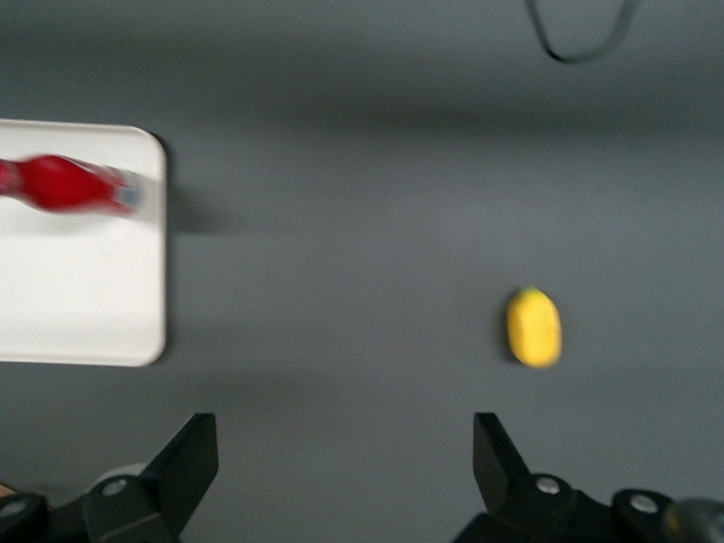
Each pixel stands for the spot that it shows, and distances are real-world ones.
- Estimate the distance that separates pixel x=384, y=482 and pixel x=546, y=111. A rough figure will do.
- My estimate is 485 millimeters.
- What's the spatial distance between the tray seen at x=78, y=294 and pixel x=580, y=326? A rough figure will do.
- Just about 592 millimeters.
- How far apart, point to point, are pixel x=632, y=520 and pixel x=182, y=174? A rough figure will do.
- It's about 503 millimeters.
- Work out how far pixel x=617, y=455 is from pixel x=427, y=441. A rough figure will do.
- approx 247 millimeters
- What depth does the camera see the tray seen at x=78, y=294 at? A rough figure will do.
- Depth: 493 millimeters.
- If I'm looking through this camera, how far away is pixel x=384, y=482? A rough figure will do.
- 537 millimeters or so.
